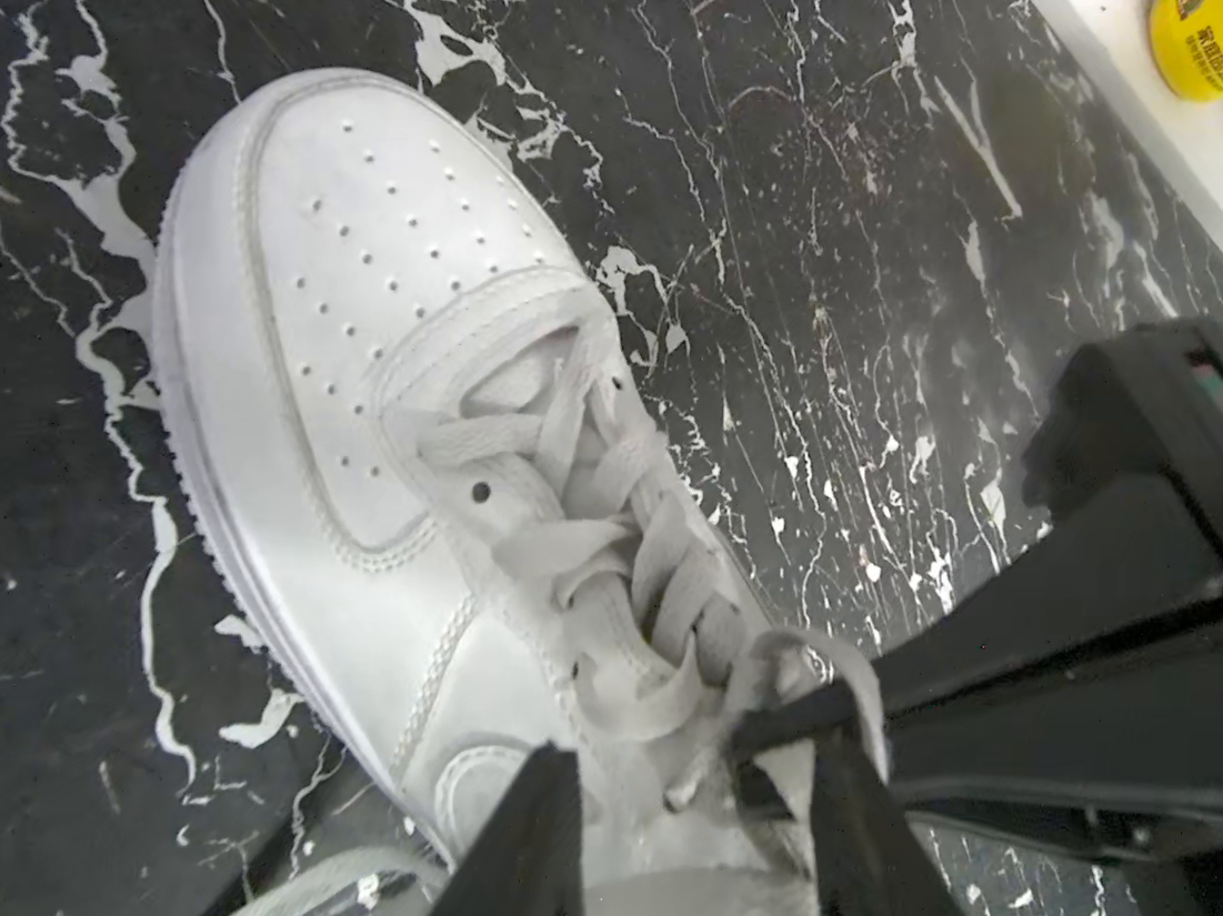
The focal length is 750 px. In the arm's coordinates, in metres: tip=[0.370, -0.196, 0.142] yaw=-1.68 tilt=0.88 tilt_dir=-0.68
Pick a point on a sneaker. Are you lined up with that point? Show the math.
Sneaker: pixel (487, 583)
Going straight down, the gripper lands at: (544, 709)
Error right in the picture ≈ -0.009 m
Error up in the picture ≈ 0.021 m
Picture right, in the arm's axes = (cos(yaw), sin(yaw)) = (cos(-1.68), sin(-1.68)) = (-0.109, -0.994)
Picture up, in the arm's axes = (-sin(yaw), cos(yaw)) = (0.994, -0.109)
Move = error right × picture right + error up × picture up = -0.009 × (-0.109, -0.994) + 0.021 × (0.994, -0.109) = (0.022, 0.007) m
New position = tip + move = (0.370, -0.196) + (0.022, 0.007) = (0.392, -0.189) m
Distance to move = √(0.022² + 0.007²) = 0.023 m
Lined up (within 0.02 m)? 0.023 ≥ 0.02, so no
